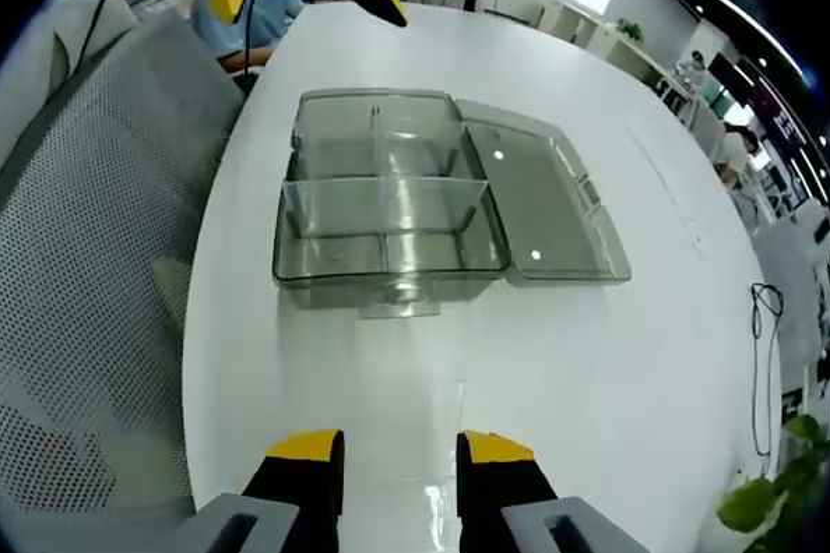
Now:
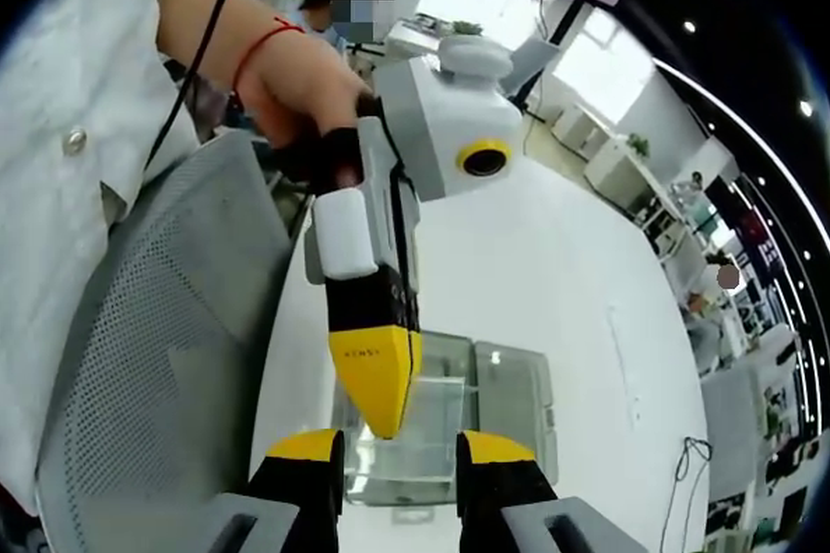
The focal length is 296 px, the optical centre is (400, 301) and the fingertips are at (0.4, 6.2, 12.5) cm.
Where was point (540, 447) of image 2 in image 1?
[588, 228]
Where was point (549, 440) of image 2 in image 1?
[600, 220]
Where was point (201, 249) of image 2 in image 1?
[147, 101]
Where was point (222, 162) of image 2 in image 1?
[167, 23]
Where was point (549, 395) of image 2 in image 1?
[582, 168]
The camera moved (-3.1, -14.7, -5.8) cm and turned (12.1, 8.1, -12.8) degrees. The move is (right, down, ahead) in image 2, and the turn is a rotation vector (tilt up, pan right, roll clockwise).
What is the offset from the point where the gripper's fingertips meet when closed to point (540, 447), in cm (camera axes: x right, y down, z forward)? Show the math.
Same point in image 1: (588, 228)
Lens distortion: too large to triangulate
Depth ≈ 27.9 cm
Right of the camera ≈ 15.8 cm
Down from the camera ≈ 16.6 cm
From the fingertips = (right, down, depth) - fingertips = (15.8, 16.6, 27.9) - (0.4, 6.2, 12.5) = (15.4, 10.4, 15.4) cm
Between the fingers? no
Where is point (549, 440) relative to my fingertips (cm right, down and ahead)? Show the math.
Same point in image 1: (600, 220)
Lens distortion: too large to triangulate
Depth ≈ 28.1 cm
Right of the camera ≈ 17.1 cm
Down from the camera ≈ 16.0 cm
From the fingertips = (right, down, depth) - fingertips = (17.1, 16.0, 28.1) - (0.4, 6.2, 12.5) = (16.7, 9.8, 15.6) cm
Between the fingers? no
